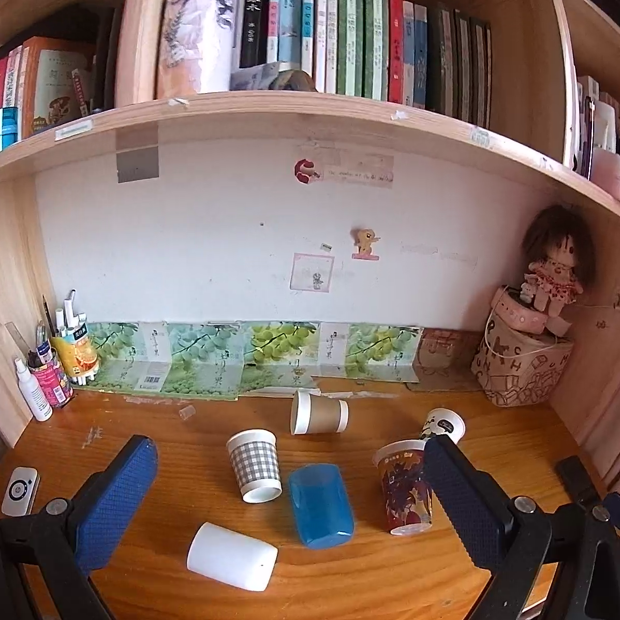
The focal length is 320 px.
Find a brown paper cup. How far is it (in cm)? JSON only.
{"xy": [313, 414], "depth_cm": 47.5}
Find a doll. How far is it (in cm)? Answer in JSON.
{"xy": [551, 271], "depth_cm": 45.1}
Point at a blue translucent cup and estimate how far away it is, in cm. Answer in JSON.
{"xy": [319, 498], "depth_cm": 35.3}
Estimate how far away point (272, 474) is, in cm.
38.6
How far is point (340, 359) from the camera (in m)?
0.660
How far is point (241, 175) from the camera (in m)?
0.461
